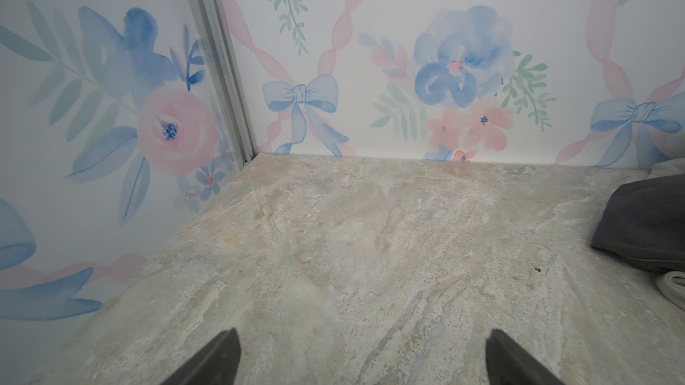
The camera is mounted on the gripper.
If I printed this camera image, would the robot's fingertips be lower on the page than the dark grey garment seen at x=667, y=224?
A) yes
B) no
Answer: A
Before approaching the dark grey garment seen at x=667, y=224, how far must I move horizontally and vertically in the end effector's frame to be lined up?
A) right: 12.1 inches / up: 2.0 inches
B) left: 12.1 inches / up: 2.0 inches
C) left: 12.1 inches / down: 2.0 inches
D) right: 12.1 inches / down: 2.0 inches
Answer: D
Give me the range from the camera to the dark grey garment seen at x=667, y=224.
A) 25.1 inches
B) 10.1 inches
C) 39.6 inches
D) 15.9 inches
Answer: B
